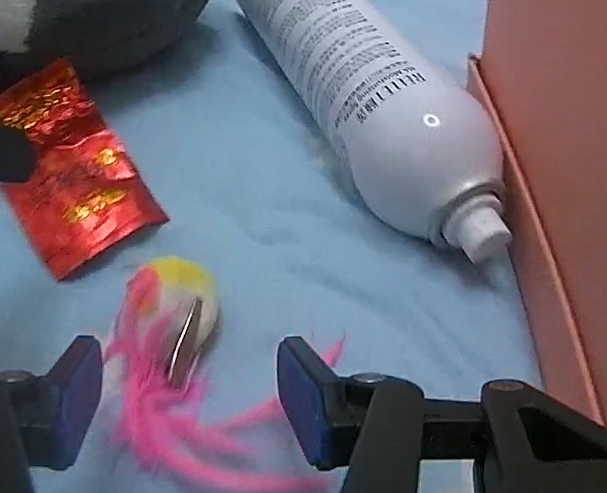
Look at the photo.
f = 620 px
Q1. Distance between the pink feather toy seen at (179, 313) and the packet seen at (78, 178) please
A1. about 92 millimeters

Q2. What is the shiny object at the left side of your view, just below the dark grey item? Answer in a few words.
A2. A red foil packet

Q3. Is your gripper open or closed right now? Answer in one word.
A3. Open

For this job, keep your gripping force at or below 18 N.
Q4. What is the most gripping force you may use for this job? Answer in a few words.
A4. 18 N

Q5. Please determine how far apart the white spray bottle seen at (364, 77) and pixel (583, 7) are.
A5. about 104 millimeters

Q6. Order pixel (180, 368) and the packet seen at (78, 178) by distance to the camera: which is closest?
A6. pixel (180, 368)

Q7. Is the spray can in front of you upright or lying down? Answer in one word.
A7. Lying

